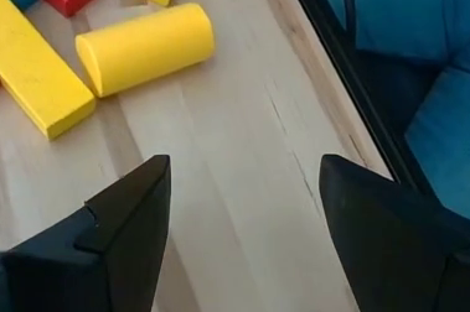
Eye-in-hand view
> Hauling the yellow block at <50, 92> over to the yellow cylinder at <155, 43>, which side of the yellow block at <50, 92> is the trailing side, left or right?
left
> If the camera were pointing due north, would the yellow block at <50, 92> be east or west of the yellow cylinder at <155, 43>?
west
